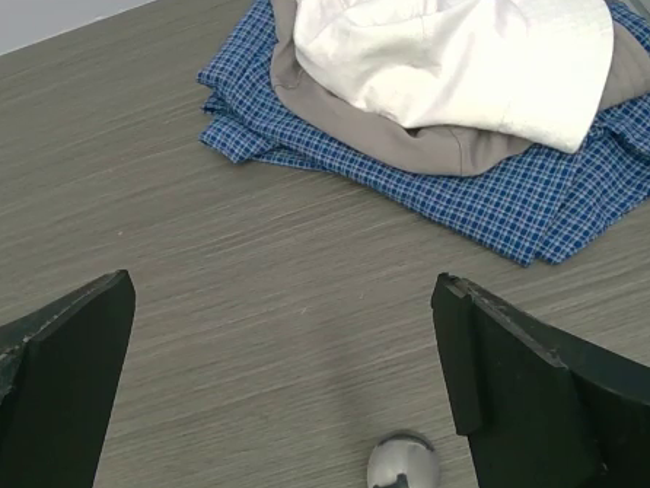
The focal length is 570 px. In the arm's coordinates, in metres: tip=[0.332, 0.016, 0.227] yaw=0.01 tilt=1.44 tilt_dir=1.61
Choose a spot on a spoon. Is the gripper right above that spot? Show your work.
Spoon: at (405, 469)
Going straight down, the gripper lands at: (381, 447)
Gap right in the image ≈ 0.013 m
Gap up in the image ≈ -0.012 m
Image right, in the arm's axes = (cos(yaw), sin(yaw)) = (cos(0.01), sin(0.01)) = (1.000, 0.010)
Image up, in the arm's axes = (-sin(yaw), cos(yaw)) = (-0.010, 1.000)
Move = gap right × image right + gap up × image up = 0.013 × (1.000, 0.010) + (-0.012) × (-0.010, 1.000) = (0.013, -0.012) m
New position = tip + move = (0.332, 0.016) + (0.013, -0.012) = (0.345, 0.004) m
Distance to move = √(0.013² + (-0.012)²) = 0.018 m
Lined up (within 0.02 m)? 0.018 < 0.02, so yes
